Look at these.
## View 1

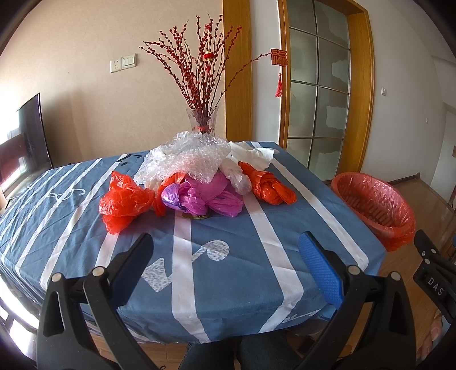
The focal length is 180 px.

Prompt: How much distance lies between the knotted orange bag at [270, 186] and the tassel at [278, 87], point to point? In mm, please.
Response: approximately 386 mm

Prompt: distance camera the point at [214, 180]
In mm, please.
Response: approximately 307 mm

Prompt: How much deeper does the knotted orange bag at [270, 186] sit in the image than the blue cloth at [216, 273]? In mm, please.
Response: approximately 118 mm

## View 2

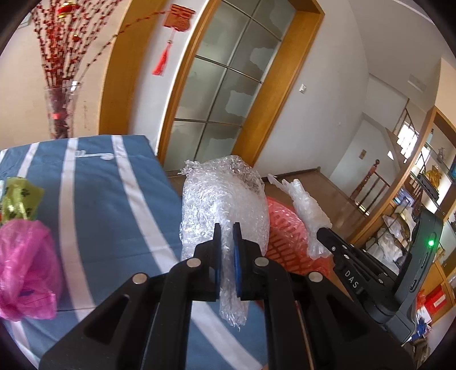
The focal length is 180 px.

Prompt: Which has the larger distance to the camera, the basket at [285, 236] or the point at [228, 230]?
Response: the basket at [285, 236]

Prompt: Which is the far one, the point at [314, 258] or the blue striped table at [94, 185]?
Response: the blue striped table at [94, 185]

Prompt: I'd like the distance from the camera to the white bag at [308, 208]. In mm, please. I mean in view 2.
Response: approximately 218 mm

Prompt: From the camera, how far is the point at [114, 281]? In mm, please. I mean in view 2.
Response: approximately 154 mm

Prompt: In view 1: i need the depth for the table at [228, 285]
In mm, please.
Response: approximately 188 mm

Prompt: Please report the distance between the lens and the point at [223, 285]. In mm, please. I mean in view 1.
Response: approximately 188 mm

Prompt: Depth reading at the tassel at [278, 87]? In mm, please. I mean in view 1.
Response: approximately 498 mm

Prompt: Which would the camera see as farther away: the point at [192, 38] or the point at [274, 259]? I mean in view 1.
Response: the point at [192, 38]

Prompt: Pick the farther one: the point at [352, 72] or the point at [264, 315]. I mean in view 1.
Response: the point at [352, 72]

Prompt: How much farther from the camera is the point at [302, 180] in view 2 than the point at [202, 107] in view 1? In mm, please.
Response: 2140 mm

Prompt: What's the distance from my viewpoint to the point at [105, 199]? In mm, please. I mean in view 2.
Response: approximately 242 mm

